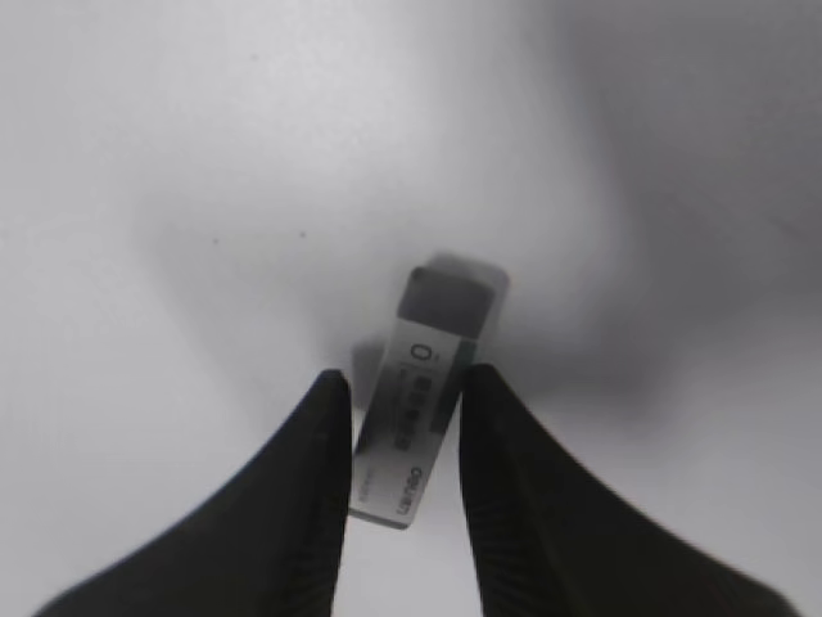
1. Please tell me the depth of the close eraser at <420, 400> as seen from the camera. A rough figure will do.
0.11 meters
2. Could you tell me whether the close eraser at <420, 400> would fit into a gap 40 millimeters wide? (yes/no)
yes
